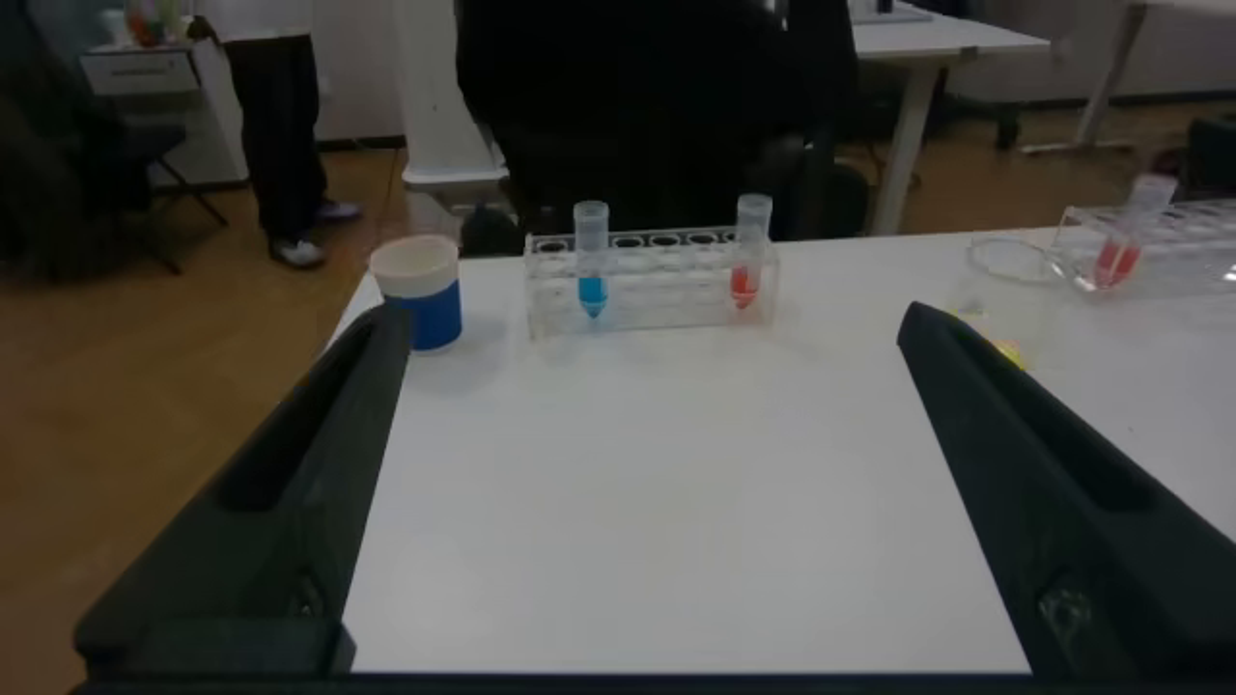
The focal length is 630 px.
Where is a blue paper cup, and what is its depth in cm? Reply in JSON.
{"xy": [414, 263], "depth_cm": 56.3}
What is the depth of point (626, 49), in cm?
88.1
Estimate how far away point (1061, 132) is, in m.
3.18
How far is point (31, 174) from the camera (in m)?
1.94
